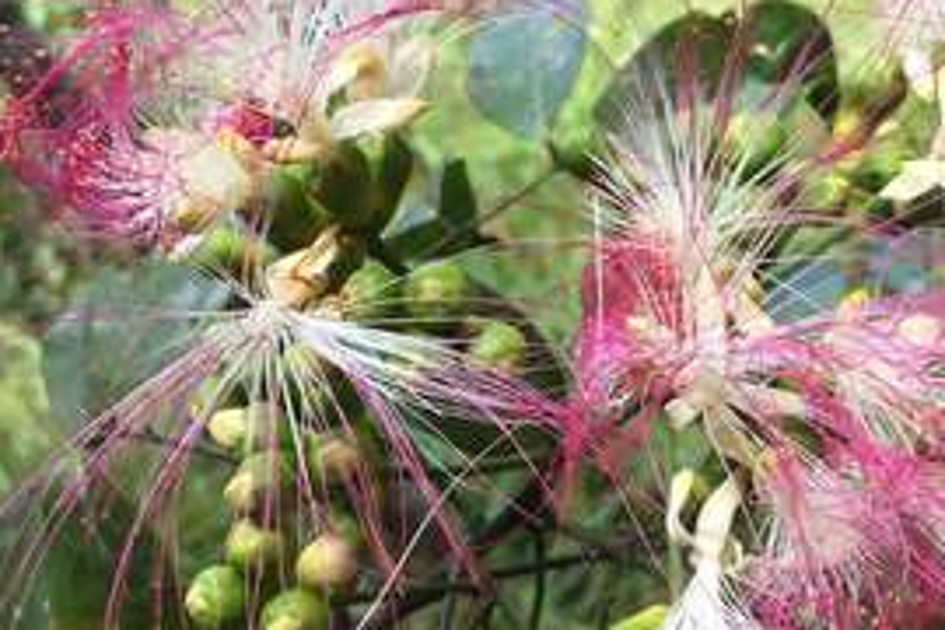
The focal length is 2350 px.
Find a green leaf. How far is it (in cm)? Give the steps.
Pixel: (117, 337)
Edge pixels: (50, 400), (194, 271)
Apparent span = sqrt((194 - 50)^2 + (400 - 271)^2) = 193 px
Physical span ≈ 3.2 cm
Distance from the camera = focal length * physical span / apparent span = 2350 * 3.2 / 193 = 39.0 cm
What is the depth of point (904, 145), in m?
0.376
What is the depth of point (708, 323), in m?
0.343
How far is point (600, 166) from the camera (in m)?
0.375
